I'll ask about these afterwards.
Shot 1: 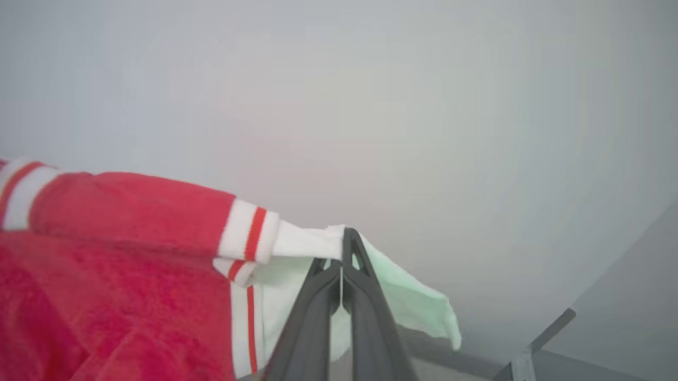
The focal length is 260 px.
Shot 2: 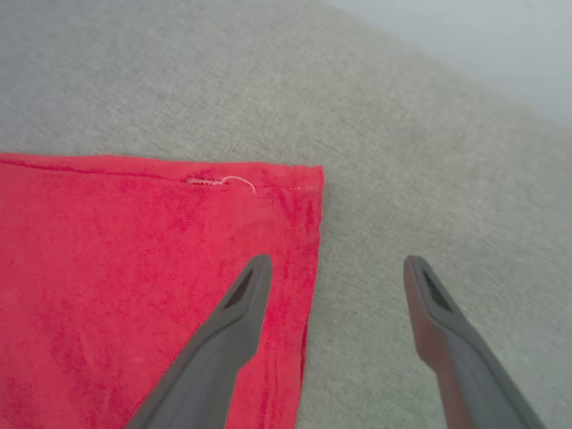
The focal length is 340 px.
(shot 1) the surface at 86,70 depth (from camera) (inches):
11.8
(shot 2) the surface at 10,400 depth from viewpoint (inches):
7.2
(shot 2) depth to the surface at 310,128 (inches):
8.6
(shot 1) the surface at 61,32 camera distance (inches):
11.1
